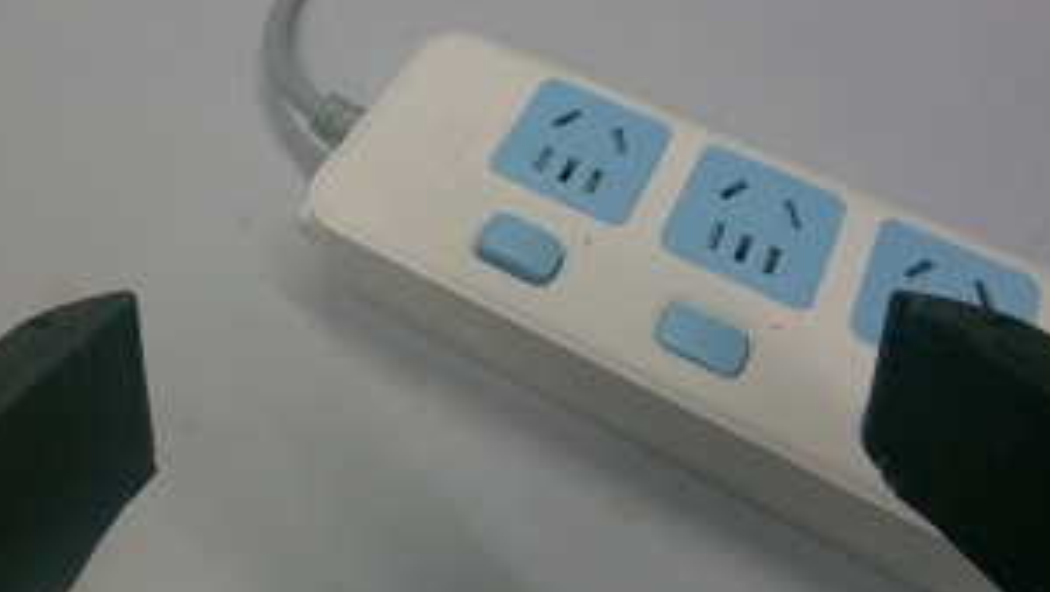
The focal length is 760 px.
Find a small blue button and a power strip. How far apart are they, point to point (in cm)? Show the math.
Small blue button: at (519, 246), depth ≈ 16.3 cm
Power strip: at (666, 274), depth ≈ 16.2 cm
Difference in the image plane ≈ 3.2 cm
Depth difference = 16.3 − 16.2 = 0.1 cm
Straight-line distance = √(difference in the image plane² + depth difference²) = √(3.2² + 0.1²) = 3.2 cm
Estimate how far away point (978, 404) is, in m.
0.077
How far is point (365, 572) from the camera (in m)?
0.158
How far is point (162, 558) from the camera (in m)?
0.159
